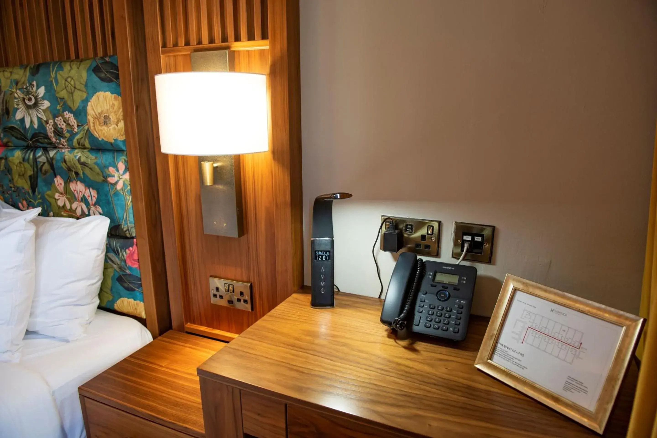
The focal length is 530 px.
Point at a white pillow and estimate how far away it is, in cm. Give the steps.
Position in the image: (67, 274)
Endpoints: (56, 337), (76, 220)
Size in pixels = sqrt((76 - 56)^2 + (337 - 220)^2) = 119 px
True size ≈ 36.8 cm
Depth = focal length * true size / size in pixels = 530 * 36.8 / 119 = 163.9 cm
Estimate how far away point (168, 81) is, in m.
1.254
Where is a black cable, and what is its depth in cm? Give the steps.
Position in the image: (375, 257)
Endpoints: (379, 299), (383, 219)
Size in pixels = sqrt((383 - 379)^2 + (299 - 219)^2) = 80 px
True size ≈ 21.6 cm
Depth = focal length * true size / size in pixels = 530 * 21.6 / 80 = 143.1 cm
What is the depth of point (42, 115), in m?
1.720
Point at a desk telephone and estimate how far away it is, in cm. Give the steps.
Position in the image: (429, 297)
Endpoints: (387, 292), (471, 302)
Size in pixels = sqrt((471 - 387)^2 + (302 - 292)^2) = 85 px
True size ≈ 20.0 cm
Depth = focal length * true size / size in pixels = 530 * 20.0 / 85 = 124.7 cm
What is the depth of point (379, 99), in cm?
133.5
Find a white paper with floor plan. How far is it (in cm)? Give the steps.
Position in the image: (557, 348)
Endpoints: (504, 322), (607, 373)
Size in pixels = sqrt((607 - 504)^2 + (373 - 322)^2) = 115 px
True size ≈ 22.6 cm
Depth = focal length * true size / size in pixels = 530 * 22.6 / 115 = 104.2 cm
